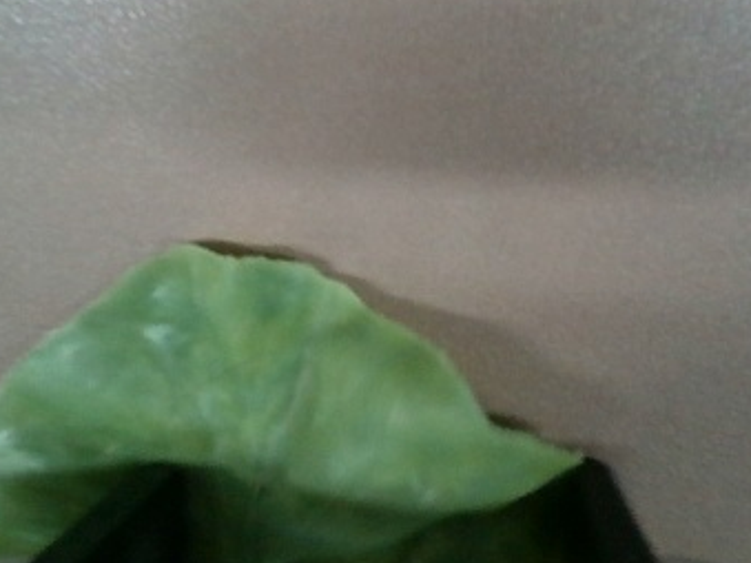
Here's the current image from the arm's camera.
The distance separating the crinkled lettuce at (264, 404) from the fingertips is 5 cm.
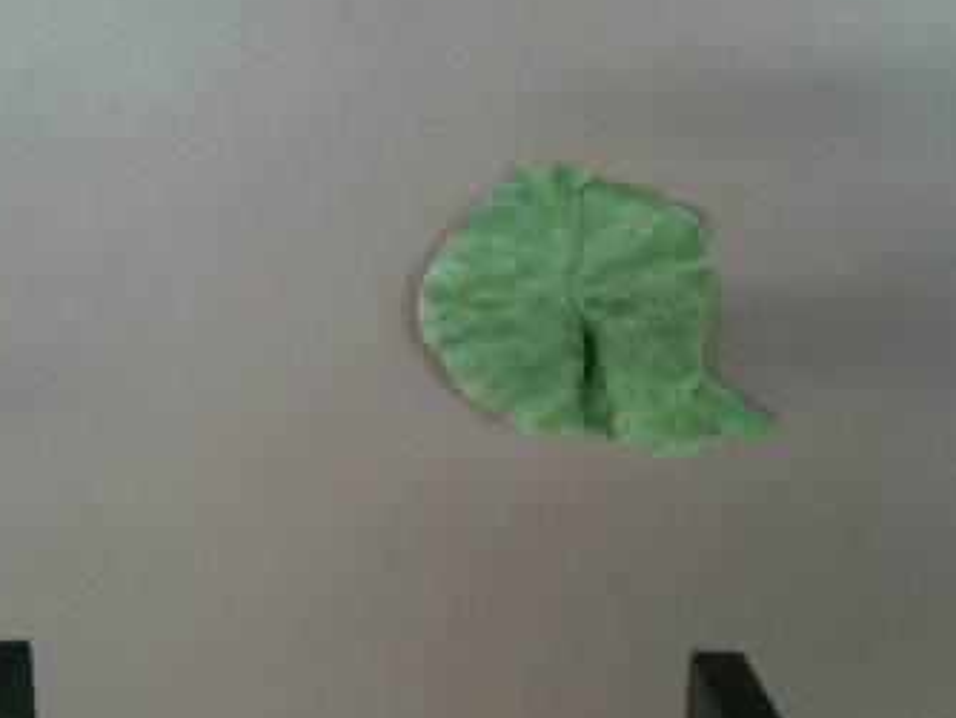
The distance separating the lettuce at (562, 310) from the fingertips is 28 cm.
